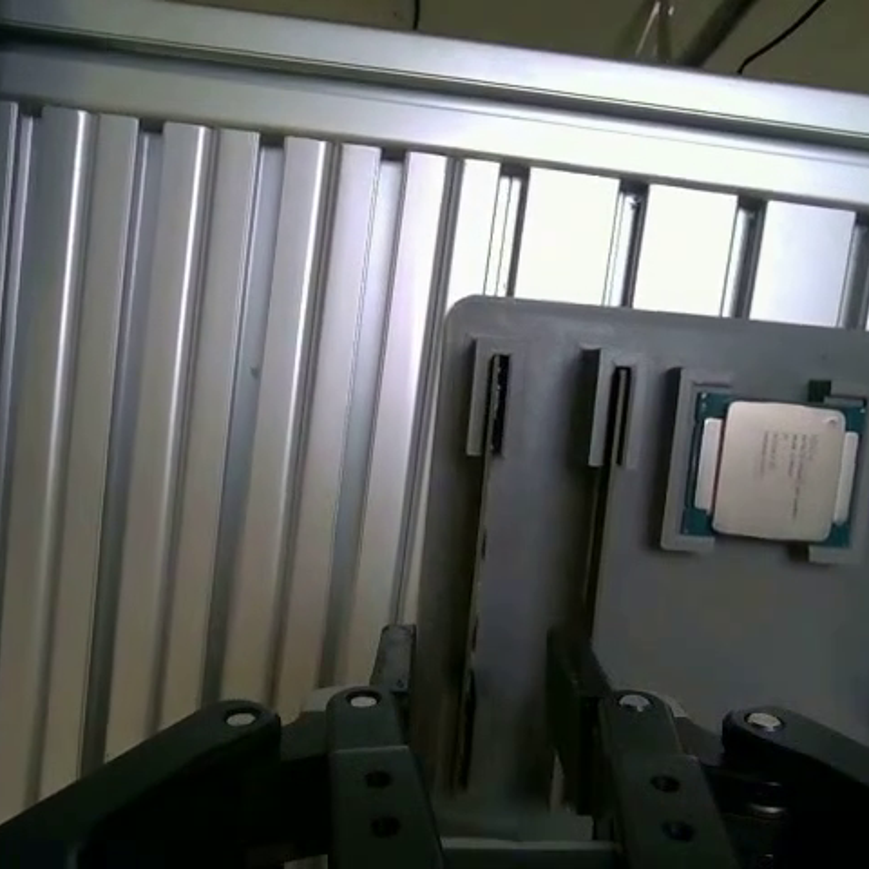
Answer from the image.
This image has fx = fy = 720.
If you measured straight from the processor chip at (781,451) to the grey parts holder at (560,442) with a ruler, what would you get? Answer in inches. 2.7 in
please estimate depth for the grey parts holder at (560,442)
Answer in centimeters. 23.4 cm or so.
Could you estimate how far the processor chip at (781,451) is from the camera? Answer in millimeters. Roughly 220 mm from the viewpoint.
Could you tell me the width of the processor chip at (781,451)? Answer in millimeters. Just about 40 mm.
